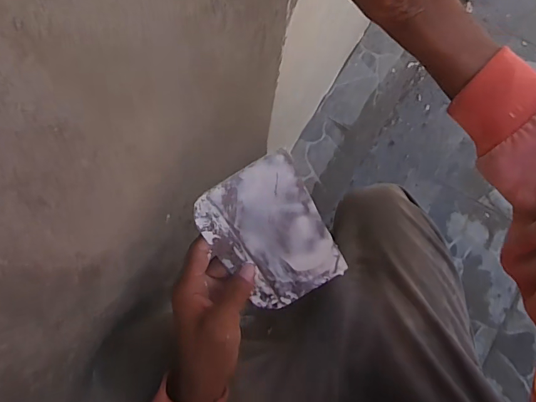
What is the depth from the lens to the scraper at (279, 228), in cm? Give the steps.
Edge pixels: (234, 173), (303, 296)
Physical size across the line of sight ≈ 12.4 cm
Size in the image = √((303 − 234)² + (296 − 173)²) = 141 px
Focal length ≈ 410 px
Distance = focal length × physical size ÷ size in the image = 410 × 12.4 ÷ 141 = 36.1 cm
